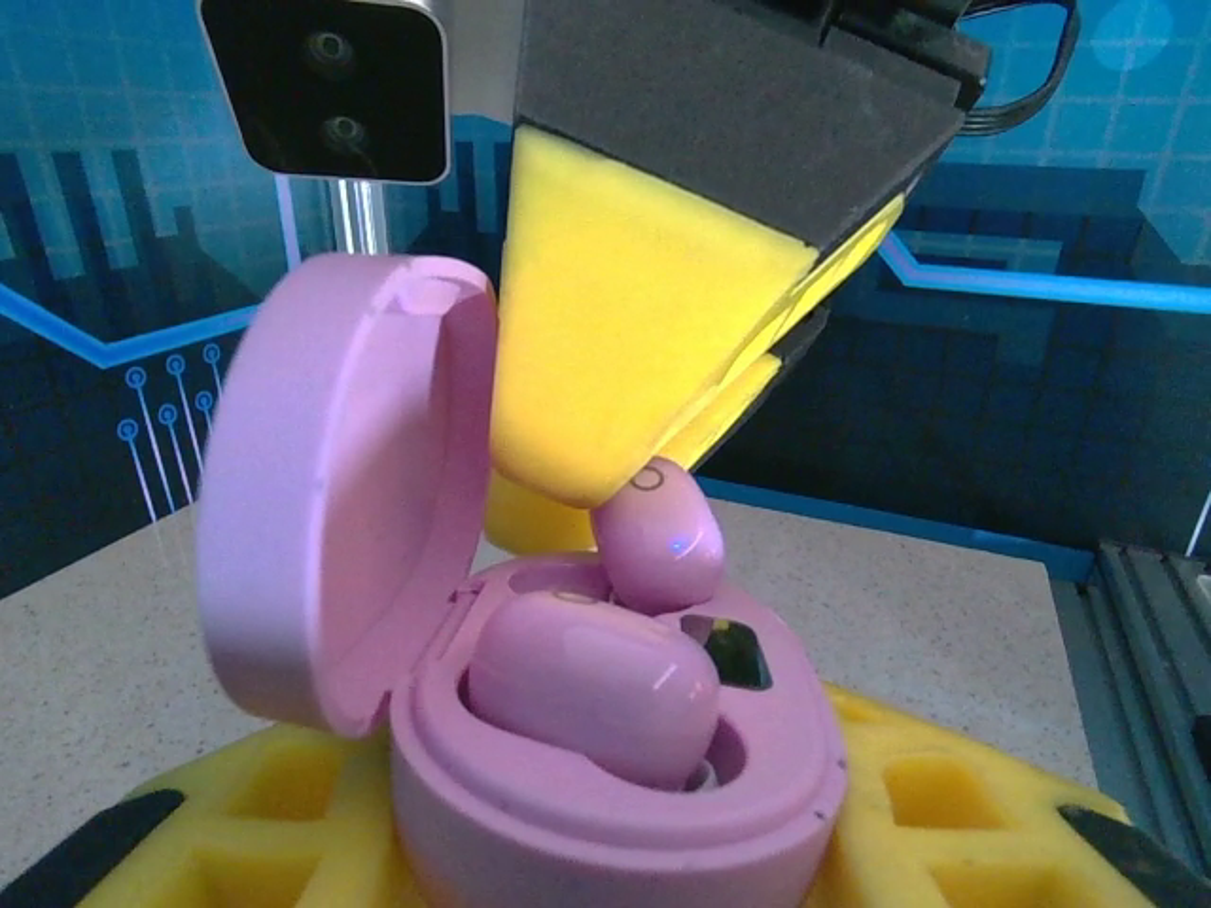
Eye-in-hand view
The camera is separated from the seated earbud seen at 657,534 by 8.3 centimetres.
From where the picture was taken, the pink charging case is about 6.2 centimetres away.
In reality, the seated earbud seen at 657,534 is 1.4 centimetres wide.
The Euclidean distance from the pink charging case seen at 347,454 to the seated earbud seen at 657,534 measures 3.6 centimetres.
